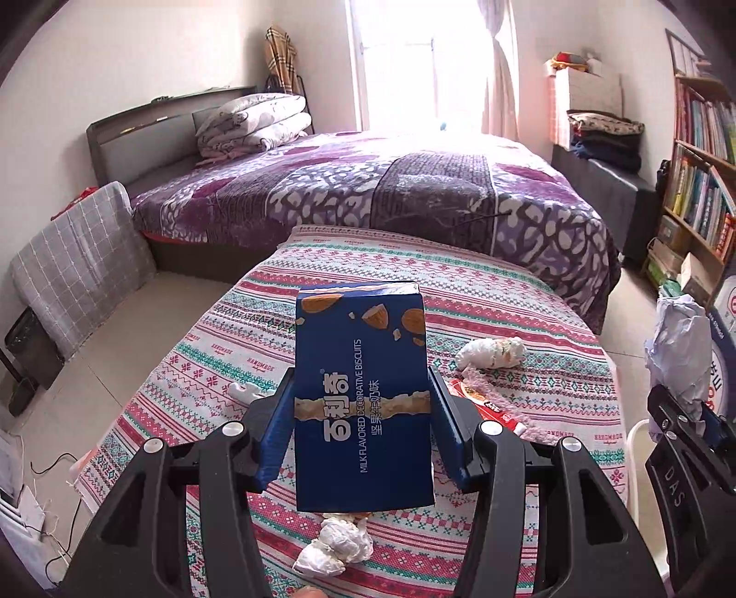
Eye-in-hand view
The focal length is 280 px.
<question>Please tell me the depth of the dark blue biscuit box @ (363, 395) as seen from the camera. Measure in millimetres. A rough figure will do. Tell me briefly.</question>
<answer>It's about 103 millimeters away.</answer>
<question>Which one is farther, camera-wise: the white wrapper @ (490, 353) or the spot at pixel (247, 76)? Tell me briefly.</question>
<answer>That would be the spot at pixel (247, 76).</answer>
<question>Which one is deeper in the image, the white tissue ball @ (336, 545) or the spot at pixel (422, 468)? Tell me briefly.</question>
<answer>The more distant is the white tissue ball @ (336, 545).</answer>
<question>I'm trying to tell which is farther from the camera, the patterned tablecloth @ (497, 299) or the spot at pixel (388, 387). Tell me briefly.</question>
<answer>The patterned tablecloth @ (497, 299) is the more distant one.</answer>
